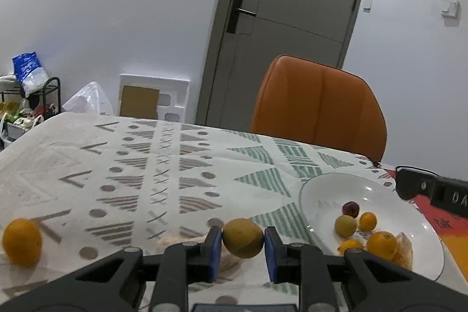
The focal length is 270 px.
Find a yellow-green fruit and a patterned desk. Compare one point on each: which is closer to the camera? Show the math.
Yellow-green fruit: pixel (243, 238), depth ≈ 13.8 cm
Patterned desk: pixel (104, 160), depth ≈ 33.1 cm
Compare the depths: 13.8 < 33.1
Closer: yellow-green fruit
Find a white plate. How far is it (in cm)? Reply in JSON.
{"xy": [322, 188], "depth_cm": 33.8}
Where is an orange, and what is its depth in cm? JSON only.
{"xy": [22, 242], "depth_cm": 15.3}
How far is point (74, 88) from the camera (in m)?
1.477
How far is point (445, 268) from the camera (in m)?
0.267
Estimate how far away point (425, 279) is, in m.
0.062
